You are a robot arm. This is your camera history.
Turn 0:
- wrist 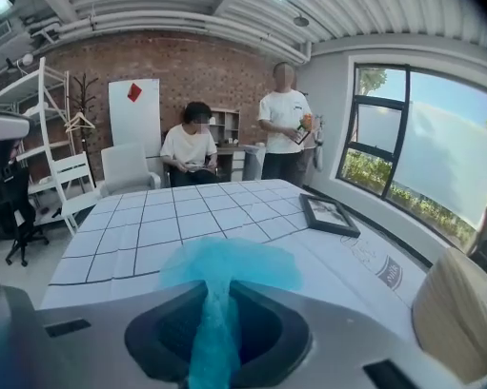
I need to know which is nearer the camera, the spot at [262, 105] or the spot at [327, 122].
The spot at [262, 105].
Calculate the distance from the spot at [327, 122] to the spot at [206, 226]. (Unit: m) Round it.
3.0 meters.
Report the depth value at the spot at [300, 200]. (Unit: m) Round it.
0.4 meters.
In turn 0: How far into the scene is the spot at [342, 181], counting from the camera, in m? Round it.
2.5 meters.
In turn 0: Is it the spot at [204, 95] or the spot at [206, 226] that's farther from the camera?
The spot at [204, 95].
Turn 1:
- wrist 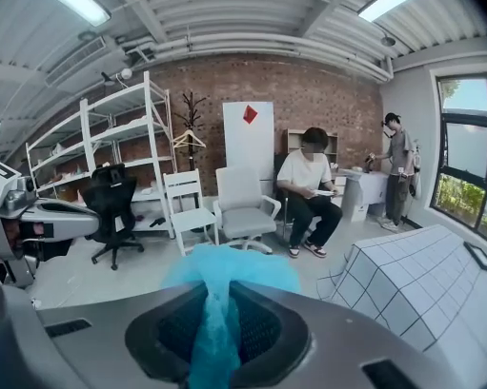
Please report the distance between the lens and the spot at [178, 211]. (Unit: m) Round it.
2.1 meters.
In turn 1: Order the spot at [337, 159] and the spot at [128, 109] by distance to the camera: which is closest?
The spot at [128, 109].
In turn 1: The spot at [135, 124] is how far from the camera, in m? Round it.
1.2 meters.
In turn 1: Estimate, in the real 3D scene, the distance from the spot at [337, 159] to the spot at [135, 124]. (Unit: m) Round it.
2.8 meters.
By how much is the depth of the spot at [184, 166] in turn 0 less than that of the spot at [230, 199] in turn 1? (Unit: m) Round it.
0.2 meters.
